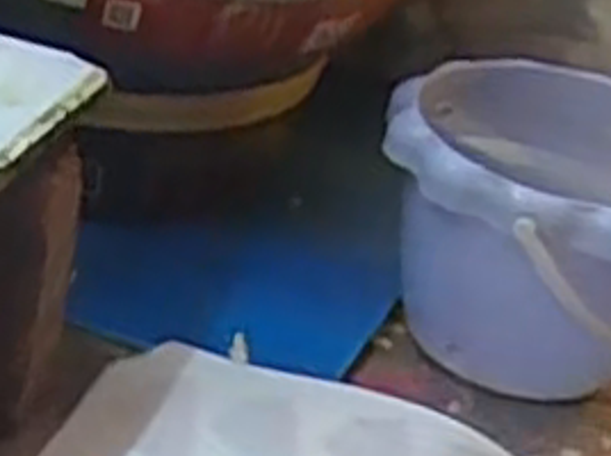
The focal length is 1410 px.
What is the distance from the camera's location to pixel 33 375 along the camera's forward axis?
53.5 cm

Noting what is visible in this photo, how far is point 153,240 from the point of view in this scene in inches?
26.83

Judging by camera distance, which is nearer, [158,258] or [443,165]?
[443,165]

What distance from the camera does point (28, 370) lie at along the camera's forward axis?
0.53m

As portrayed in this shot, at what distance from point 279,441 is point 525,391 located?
13.2 centimetres

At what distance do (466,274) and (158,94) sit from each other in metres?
0.17

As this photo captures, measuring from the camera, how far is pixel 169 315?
0.65 m

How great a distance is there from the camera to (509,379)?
646 mm

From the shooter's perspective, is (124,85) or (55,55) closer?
(55,55)

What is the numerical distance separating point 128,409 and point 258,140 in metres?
0.19

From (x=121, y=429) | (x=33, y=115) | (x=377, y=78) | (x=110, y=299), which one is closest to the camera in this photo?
(x=33, y=115)

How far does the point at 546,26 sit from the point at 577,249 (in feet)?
1.14

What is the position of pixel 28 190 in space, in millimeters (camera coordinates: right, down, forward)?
(-98, -13, 494)

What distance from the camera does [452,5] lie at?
89.9cm

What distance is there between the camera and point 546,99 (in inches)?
27.15

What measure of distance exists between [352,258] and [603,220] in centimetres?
18.4

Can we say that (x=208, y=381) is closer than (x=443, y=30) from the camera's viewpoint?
Yes

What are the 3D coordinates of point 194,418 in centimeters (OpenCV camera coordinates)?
(-4.6, 7.9, 58.5)

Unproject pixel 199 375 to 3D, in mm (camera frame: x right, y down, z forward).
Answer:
(-46, 64, 612)

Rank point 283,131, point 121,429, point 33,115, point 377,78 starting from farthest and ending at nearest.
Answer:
point 377,78
point 283,131
point 121,429
point 33,115

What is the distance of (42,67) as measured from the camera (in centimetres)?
54.5

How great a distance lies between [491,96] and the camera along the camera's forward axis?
69.0 centimetres

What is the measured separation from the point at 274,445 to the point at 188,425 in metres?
0.04
